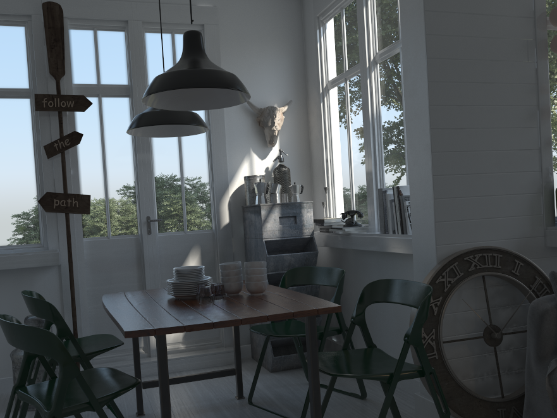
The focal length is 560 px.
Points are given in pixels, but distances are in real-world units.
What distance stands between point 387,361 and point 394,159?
1848mm

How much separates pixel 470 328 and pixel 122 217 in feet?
10.7

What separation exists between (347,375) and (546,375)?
1.20 m

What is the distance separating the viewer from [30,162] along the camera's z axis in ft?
16.5

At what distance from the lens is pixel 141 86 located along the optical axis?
208 inches

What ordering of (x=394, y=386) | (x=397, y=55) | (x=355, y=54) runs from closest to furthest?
(x=394, y=386) → (x=397, y=55) → (x=355, y=54)

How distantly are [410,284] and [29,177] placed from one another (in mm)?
3561

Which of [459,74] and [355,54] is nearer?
[459,74]

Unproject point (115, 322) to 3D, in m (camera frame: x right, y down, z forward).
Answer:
(-0.87, 0.60, 2.94)

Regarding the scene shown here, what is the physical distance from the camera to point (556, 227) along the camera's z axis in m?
3.79

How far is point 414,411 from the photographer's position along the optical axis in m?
3.85

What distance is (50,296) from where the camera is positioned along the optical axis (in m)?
4.98

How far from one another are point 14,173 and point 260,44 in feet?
8.72

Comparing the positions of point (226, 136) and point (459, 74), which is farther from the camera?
point (226, 136)

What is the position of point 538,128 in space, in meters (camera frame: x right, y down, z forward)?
(1.77, -0.55, 3.89)

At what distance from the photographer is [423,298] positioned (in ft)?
10.1

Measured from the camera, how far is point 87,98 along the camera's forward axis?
17.1ft

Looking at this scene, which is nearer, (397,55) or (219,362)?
(397,55)

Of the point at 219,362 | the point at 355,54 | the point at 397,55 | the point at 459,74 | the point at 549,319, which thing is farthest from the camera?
the point at 219,362

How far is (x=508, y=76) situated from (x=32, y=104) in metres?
3.93

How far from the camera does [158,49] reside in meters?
5.44

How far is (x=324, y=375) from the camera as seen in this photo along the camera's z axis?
4824 millimetres

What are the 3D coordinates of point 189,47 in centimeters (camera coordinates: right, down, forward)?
(-53, -95, 333)
